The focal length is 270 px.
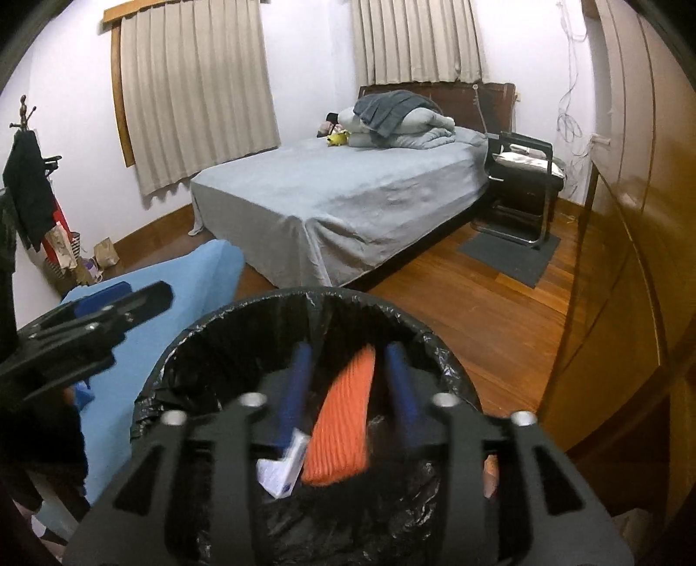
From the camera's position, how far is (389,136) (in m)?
1.456

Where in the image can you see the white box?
(282, 470)

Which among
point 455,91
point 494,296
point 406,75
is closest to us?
point 494,296

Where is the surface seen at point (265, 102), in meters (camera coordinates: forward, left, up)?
(2.226, 0.884, 1.924)

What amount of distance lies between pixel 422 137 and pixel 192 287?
157.2 cm

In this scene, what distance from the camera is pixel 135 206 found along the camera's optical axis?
6.014 feet

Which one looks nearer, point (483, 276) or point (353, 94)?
point (483, 276)

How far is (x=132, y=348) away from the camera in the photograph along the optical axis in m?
0.294

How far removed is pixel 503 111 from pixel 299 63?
7.414 feet

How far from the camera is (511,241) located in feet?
4.492

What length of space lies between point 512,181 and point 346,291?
1.389 m

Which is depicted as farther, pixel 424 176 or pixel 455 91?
pixel 455 91

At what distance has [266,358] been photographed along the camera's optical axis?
0.348 metres

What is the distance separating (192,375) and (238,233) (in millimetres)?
1144

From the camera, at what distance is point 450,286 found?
1.108 m

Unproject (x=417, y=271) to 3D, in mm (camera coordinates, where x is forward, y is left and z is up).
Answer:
(1217, -316, 63)

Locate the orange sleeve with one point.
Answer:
(344, 431)

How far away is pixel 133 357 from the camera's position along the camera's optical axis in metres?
0.280

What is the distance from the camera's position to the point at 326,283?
0.869 metres
